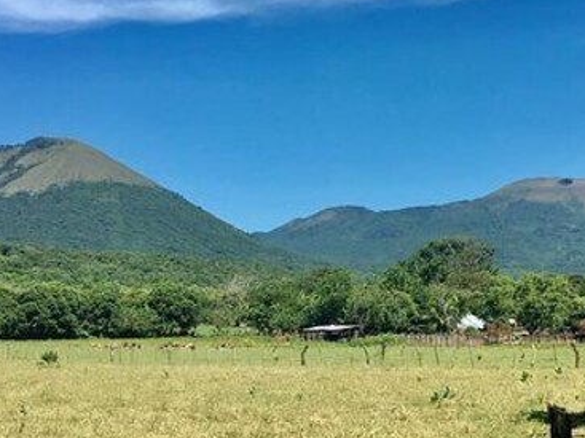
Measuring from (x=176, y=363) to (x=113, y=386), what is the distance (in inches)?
1172

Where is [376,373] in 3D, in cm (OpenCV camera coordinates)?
(569, 1025, 5690)

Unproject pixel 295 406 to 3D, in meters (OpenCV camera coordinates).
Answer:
(0.20, 7.53, 34.76)

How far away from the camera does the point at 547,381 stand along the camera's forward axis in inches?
1805

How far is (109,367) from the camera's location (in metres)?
69.7

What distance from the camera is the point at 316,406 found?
113 feet

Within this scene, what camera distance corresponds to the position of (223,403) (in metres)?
36.4

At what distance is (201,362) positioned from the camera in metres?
80.1

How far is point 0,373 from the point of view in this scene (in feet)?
196

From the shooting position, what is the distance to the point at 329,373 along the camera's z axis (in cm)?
5703

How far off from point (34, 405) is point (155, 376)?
19.8 m

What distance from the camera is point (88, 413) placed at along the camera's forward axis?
107ft

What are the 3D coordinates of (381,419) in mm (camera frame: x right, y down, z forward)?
(3022, 6703, 28645)

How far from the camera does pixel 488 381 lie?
46716 millimetres
